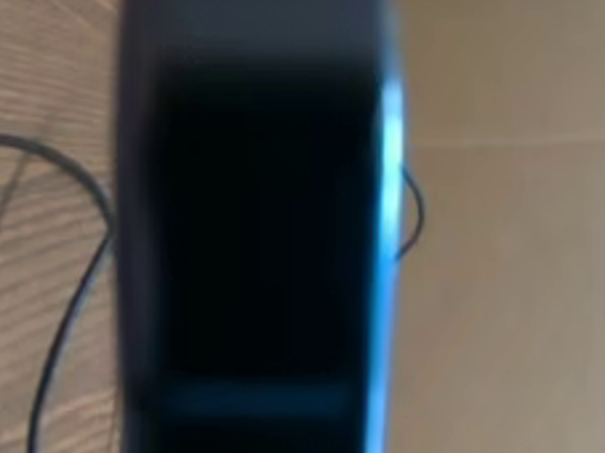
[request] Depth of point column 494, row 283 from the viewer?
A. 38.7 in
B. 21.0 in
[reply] A.
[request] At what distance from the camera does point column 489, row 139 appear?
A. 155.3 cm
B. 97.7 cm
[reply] B.
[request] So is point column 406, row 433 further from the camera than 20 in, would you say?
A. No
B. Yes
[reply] B.
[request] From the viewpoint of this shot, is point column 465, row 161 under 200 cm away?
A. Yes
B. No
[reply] A.
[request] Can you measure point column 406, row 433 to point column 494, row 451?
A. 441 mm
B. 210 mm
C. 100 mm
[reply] C.
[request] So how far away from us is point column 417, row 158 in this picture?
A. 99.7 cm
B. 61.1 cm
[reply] A.
